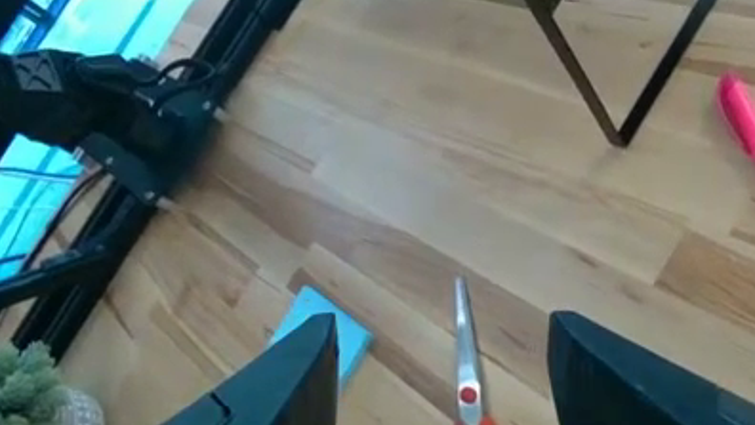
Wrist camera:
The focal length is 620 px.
1. What's the forward offset of the marker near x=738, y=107 from the fingertips along the tool axis?
26.6 centimeters
2. Could you tell me how far to the left or right the marker is from the fingers?
right: 18.9 centimeters
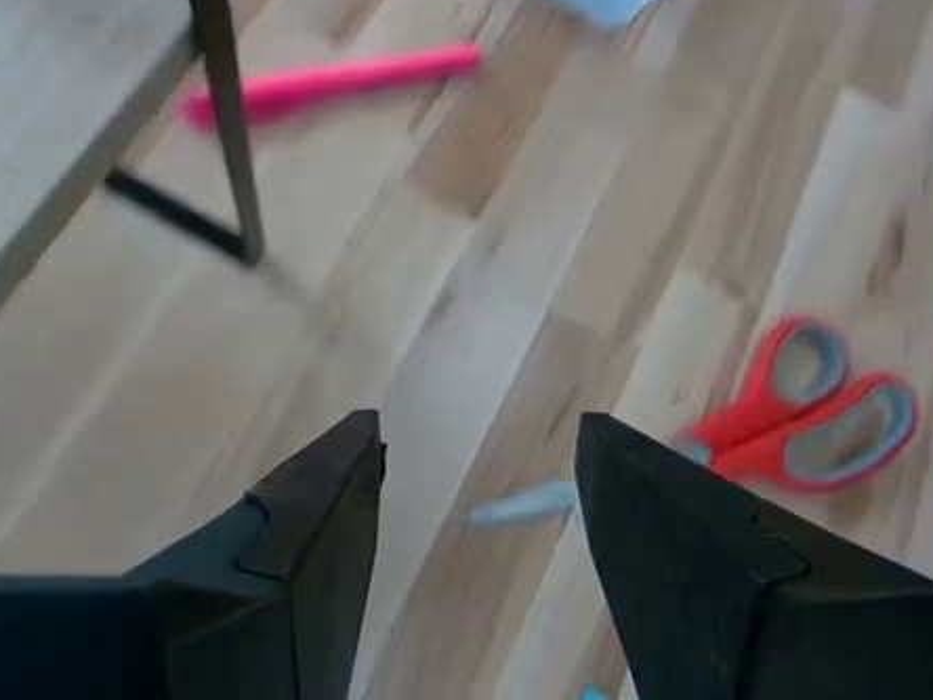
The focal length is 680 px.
3. What's the forward offset of the pink-red marker from the fingertips along the tool axis?
21.8 centimeters
4. Could you tell me how far to the left or right the pink-red marker is from the fingers?
left: 7.7 centimeters
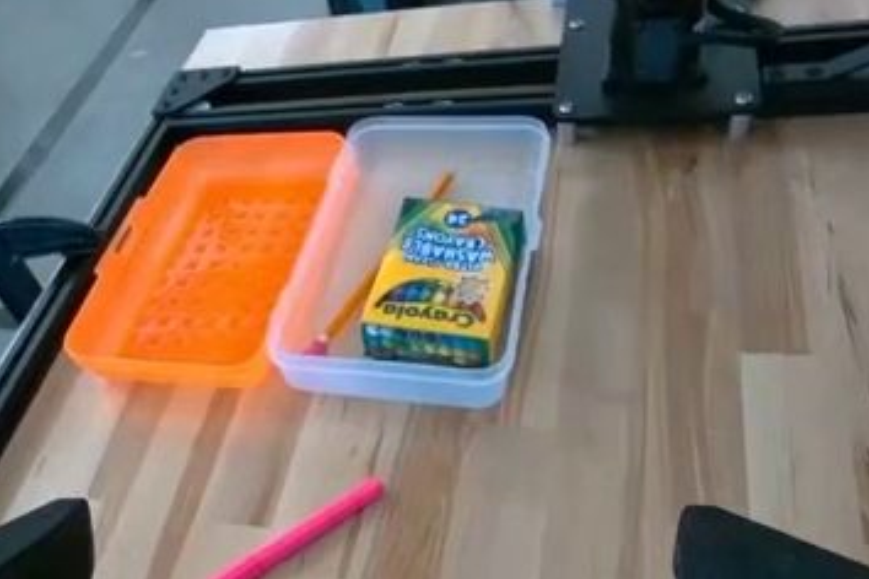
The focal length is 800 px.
5. What's the forward offset of the yellow crayon box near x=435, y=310 from the fingertips along the tool axis?
33.1 centimeters
6. Could you tell me how far to the left or right the yellow crayon box is from the fingers?
right: 4.7 centimeters
